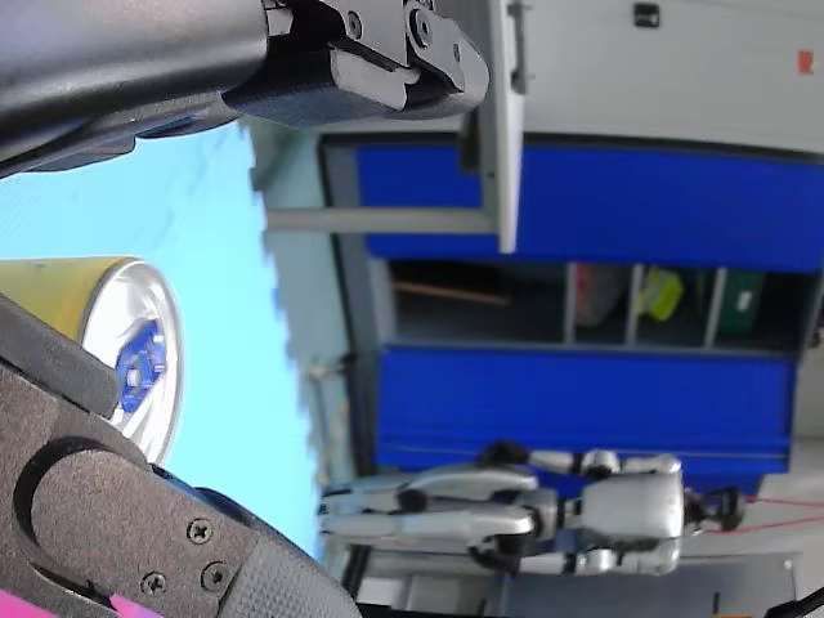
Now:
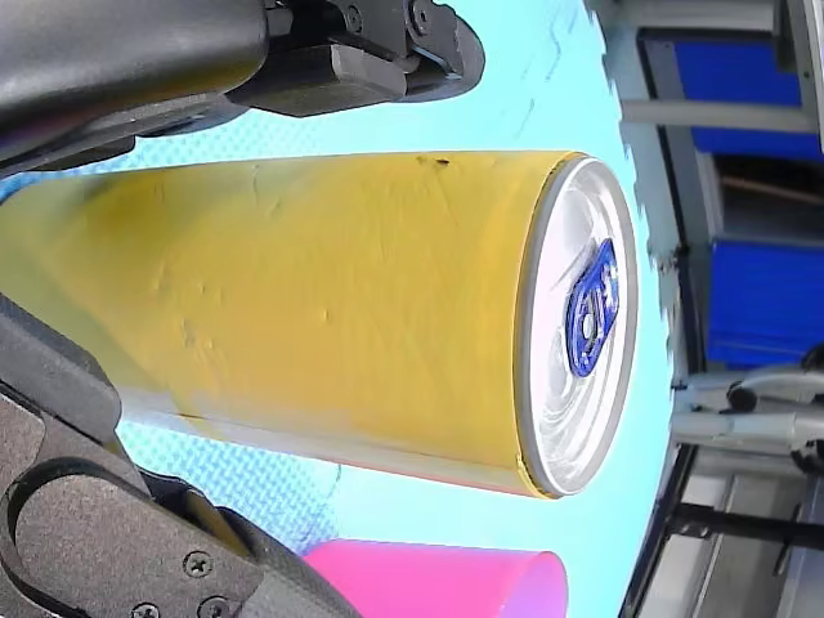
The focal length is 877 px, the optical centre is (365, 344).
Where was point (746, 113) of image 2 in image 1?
[419, 219]
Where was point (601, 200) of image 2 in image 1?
[152, 290]
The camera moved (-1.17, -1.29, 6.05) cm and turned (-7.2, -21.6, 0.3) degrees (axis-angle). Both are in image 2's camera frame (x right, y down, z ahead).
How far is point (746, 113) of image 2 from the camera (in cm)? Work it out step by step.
Match in image 1: (419, 219)
Lens distortion: too large to triangulate
Depth by eye ≈ 153.0 cm
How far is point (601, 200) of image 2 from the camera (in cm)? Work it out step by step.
Match in image 1: (152, 290)
Lens distortion: too large to triangulate
Depth by eye ≈ 12.5 cm
